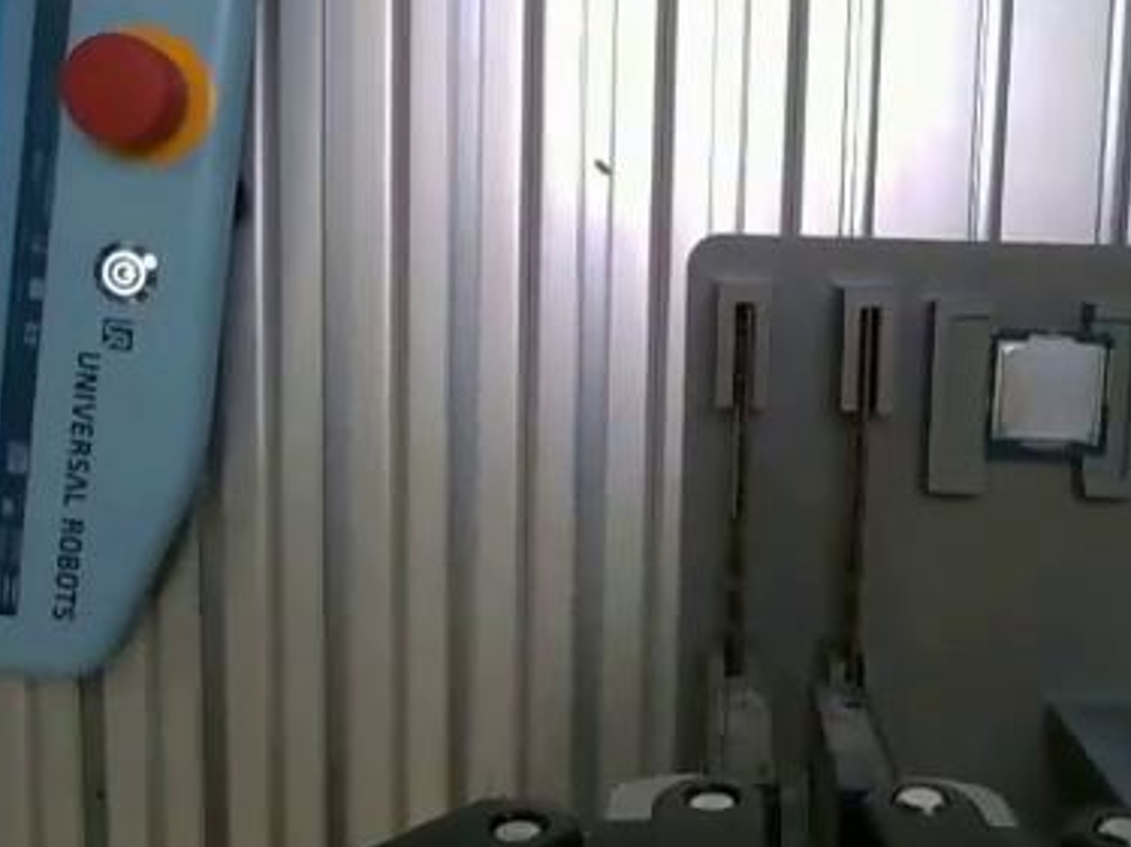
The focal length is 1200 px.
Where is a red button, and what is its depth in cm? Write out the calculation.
Position in the image: (128, 94)
Edge pixels: (100, 139), (149, 42)
Span in the image = √((149 - 100)² + (139 - 42)²) = 109 px
True span ≈ 2.8 cm
Depth = focal length · true span / span in the image = 1200 · 2.8 / 109 = 30.8 cm
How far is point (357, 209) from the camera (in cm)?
36.3
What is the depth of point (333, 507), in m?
0.375
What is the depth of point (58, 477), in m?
0.339
